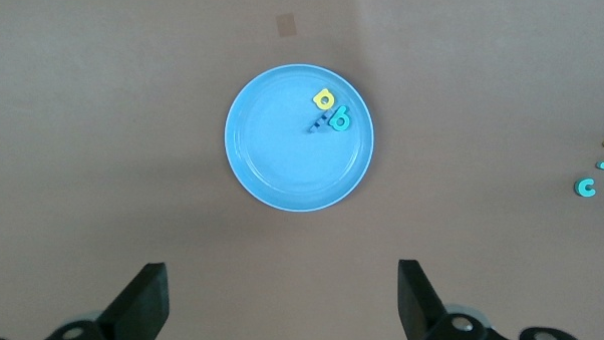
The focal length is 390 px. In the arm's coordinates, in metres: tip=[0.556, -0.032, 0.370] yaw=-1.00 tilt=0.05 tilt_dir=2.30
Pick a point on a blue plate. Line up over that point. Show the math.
Blue plate: pixel (277, 168)
Going straight down, the gripper lands at: (316, 141)
Gap right in the picture ≈ -0.053 m
Gap up in the picture ≈ -0.037 m
Picture right, in the arm's axes = (cos(yaw), sin(yaw)) = (cos(-1.00), sin(-1.00)) = (0.540, -0.841)
Picture up, in the arm's axes = (-sin(yaw), cos(yaw)) = (0.841, 0.540)
Move = gap right × picture right + gap up × picture up = -0.053 × (0.540, -0.841) + (-0.037) × (0.841, 0.540) = (-0.060, 0.025) m
New position = tip + move = (0.556, -0.032) + (-0.060, 0.025) = (0.496, -0.007) m
Distance to move = √((-0.060)² + 0.025²) = 0.065 m
Lined up to begin with (within 0.02 m)? 0.065 ≥ 0.02, so no
